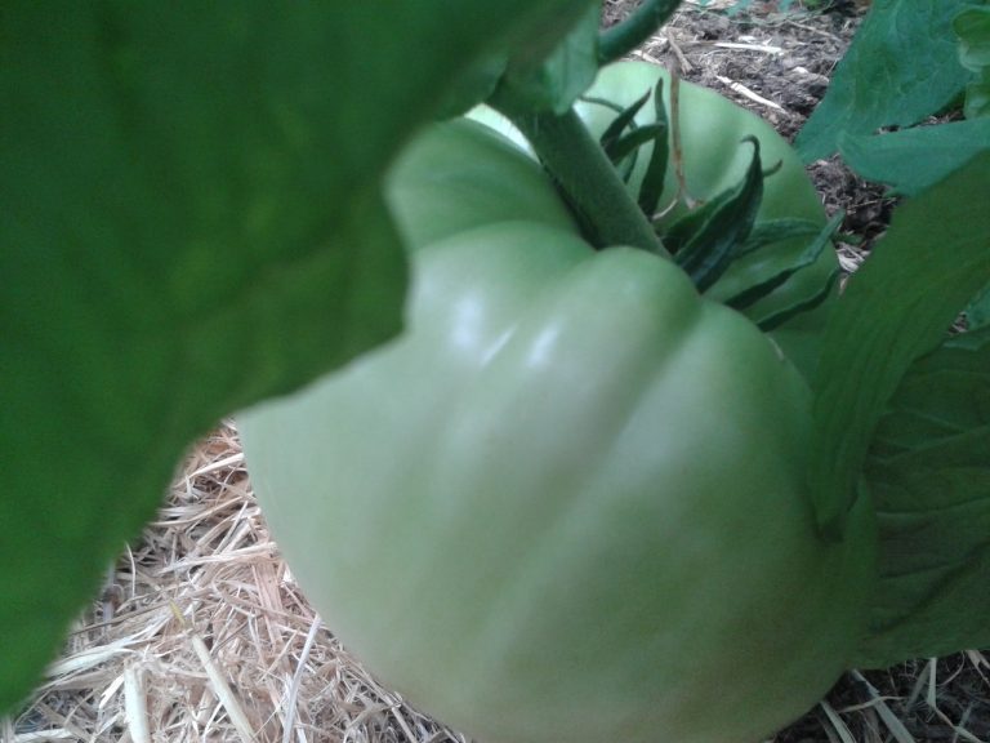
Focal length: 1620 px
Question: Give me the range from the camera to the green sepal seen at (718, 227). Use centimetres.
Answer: 28.8 cm

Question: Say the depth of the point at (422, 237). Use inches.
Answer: 10.4 in

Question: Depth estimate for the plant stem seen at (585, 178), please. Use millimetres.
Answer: 278 mm

